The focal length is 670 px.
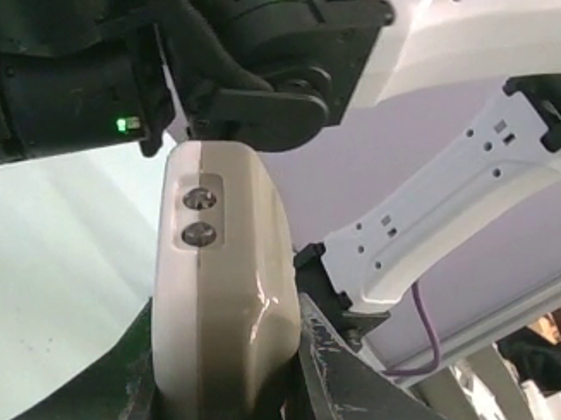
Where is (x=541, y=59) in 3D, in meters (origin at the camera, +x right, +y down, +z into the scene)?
(0.125, -0.073, 0.328)

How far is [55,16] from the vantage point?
0.205 meters

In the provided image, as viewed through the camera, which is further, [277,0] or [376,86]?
[376,86]

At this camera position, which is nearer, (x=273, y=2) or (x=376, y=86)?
(x=273, y=2)

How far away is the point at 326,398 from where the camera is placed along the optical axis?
0.289ft

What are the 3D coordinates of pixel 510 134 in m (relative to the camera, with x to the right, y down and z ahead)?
(0.145, -0.048, 0.433)

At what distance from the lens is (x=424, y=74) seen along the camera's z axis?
0.982ft

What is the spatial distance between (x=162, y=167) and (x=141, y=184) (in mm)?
65

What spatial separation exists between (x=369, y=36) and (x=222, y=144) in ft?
0.512

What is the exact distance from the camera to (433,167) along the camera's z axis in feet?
1.549

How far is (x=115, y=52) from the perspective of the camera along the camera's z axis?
0.236 meters

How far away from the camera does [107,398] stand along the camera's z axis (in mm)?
86

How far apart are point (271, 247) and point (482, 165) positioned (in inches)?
14.38

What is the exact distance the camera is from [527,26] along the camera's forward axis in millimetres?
305

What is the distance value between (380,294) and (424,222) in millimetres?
69

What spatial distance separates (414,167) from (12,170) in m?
0.494

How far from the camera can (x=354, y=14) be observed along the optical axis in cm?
25.5

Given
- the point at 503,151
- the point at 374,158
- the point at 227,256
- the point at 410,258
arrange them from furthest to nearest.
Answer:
the point at 374,158, the point at 410,258, the point at 503,151, the point at 227,256

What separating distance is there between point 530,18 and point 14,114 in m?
0.223

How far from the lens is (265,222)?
10.7cm

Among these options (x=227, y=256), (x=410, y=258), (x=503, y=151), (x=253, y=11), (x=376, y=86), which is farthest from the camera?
(x=410, y=258)

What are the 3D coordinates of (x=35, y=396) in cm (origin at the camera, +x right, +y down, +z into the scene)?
(-15.1, 11.5, 40.3)

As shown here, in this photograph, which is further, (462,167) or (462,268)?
(462,268)
